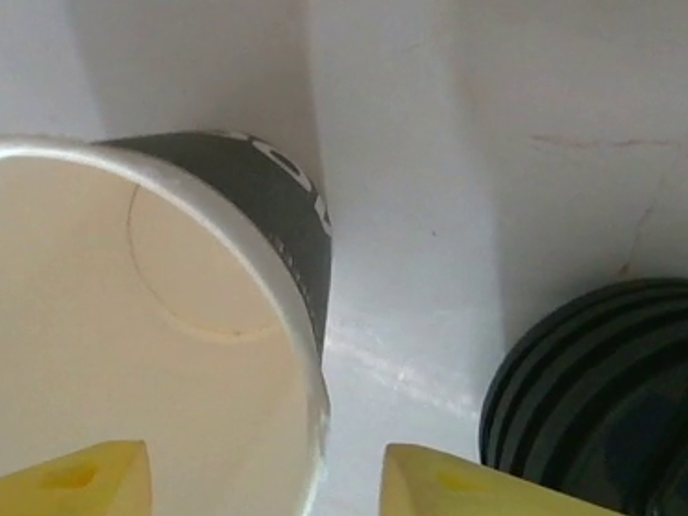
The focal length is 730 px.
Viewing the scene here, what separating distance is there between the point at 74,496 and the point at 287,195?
101mm

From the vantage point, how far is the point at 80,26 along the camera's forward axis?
0.204 metres

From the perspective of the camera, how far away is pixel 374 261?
0.705ft

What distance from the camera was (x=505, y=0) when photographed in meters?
0.190

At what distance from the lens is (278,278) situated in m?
0.110

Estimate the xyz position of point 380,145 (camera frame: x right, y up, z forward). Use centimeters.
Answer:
(1.0, 3.2, 20.5)

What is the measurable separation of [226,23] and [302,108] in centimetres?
3.2

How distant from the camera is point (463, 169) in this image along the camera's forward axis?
20.4 cm

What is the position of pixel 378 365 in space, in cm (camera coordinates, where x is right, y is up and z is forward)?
(1.0, -3.2, 22.4)

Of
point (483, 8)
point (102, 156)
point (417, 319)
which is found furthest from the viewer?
point (417, 319)

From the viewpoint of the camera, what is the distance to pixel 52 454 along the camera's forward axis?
15.7cm

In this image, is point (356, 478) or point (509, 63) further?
point (356, 478)

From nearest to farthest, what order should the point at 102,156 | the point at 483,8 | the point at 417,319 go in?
the point at 102,156 < the point at 483,8 < the point at 417,319

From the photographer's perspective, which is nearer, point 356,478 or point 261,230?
point 261,230

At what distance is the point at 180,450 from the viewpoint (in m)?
0.170

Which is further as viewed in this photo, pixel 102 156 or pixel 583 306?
pixel 583 306

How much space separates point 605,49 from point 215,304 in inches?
5.14

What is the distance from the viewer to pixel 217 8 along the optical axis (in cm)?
19.8

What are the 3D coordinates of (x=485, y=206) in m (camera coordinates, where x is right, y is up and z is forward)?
(0.039, 0.015, 0.206)

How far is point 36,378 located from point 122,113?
85 millimetres

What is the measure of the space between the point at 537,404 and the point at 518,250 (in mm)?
50

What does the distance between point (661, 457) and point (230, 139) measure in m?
0.131

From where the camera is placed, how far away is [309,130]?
206 millimetres
